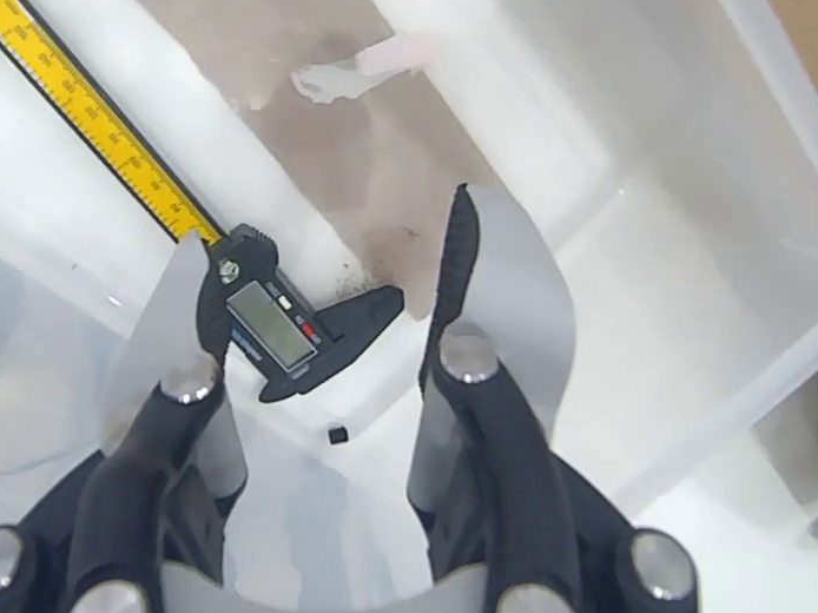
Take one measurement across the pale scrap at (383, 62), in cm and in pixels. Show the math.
Real size ~ 5.0 cm
Endpoints: (299, 93), (434, 45)
Size in the image = sqrt((434 - 299)**2 + (93 - 45)**2) = 143 px
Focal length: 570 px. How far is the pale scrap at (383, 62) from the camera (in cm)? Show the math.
Depth = focal length * real size / size in the image = 570 * 5.0 / 143 = 19.9 cm
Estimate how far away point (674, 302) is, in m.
0.257
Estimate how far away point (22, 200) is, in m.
0.193
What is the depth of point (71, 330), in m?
0.206
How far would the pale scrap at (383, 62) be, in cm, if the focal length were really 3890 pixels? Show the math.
Depth = focal length * real size / size in the image = 3890 * 5.0 / 143 = 136.0 cm
